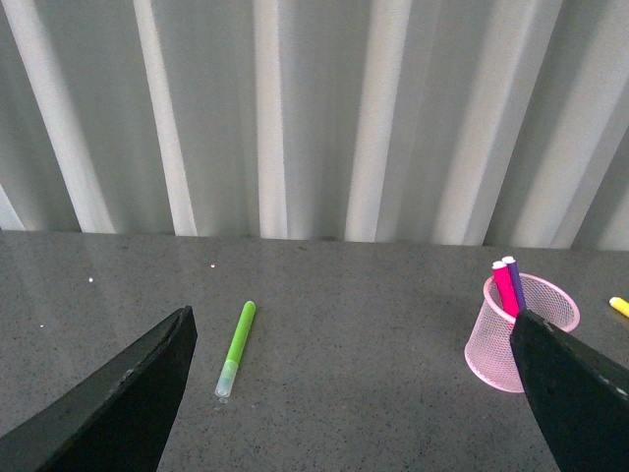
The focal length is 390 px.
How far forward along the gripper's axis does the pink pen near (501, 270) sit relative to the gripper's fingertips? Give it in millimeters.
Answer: 241 millimeters
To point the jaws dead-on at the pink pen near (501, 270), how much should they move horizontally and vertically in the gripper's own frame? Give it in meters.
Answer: 0.176 meters to the right, 0.148 meters down
